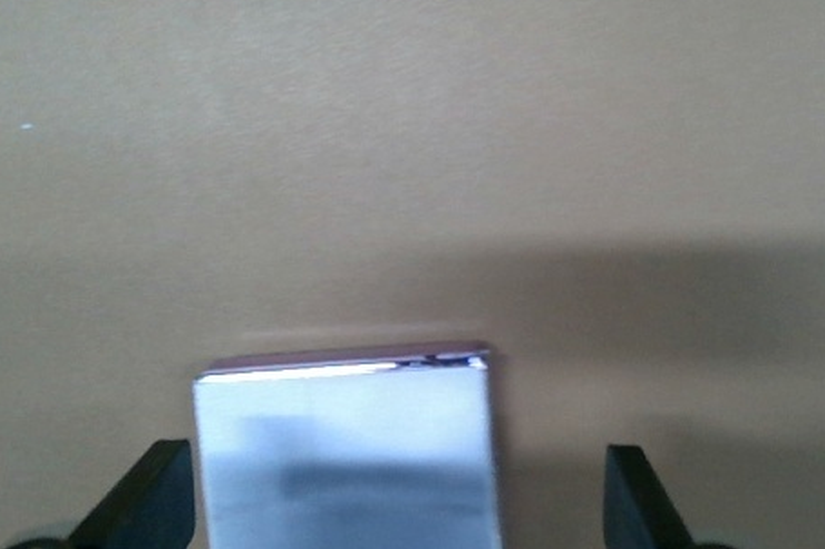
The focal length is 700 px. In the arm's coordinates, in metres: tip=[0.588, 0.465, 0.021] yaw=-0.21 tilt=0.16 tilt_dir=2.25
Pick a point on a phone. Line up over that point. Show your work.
Phone: at (349, 459)
Spot straight below the gripper: (421, 430)
Error right in the picture: about -0.020 m
Error up in the picture: about -0.008 m
Picture right, in the arm's axes = (cos(yaw), sin(yaw)) = (cos(-0.21), sin(-0.21)) = (0.978, -0.208)
Picture up, in the arm's axes = (-sin(yaw), cos(yaw)) = (0.208, 0.978)
Move = error right * picture right + error up * picture up = -0.020 * (0.978, -0.208) + (-0.008) * (0.208, 0.978) = (-0.021, -0.004) m
Target = tip + move = (0.588, 0.465) + (-0.021, -0.004) = (0.567, 0.461) m
Distance to move = sqrt((-0.021)^2 + (-0.004)^2) = 0.021 m
Already lined up (within 0.02 m)? 0.021 >= 0.02, so no
